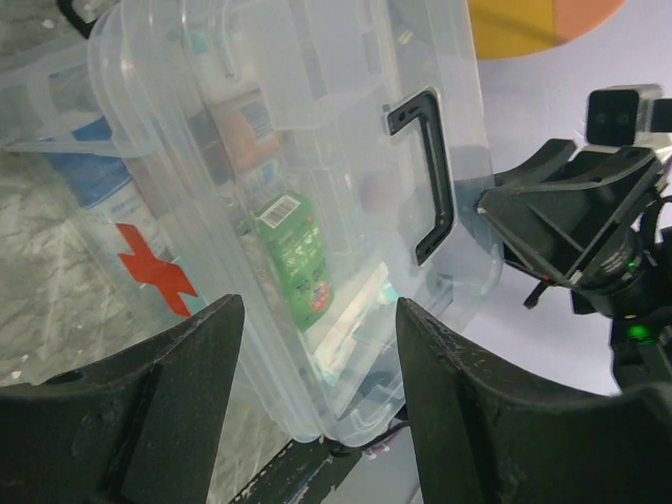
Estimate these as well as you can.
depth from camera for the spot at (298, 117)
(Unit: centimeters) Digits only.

17.1

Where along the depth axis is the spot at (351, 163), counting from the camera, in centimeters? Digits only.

20.6

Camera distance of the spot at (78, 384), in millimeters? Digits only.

68

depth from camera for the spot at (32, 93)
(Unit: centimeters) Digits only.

16.1

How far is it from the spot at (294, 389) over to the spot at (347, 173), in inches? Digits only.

4.2

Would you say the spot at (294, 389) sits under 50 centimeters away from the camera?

yes

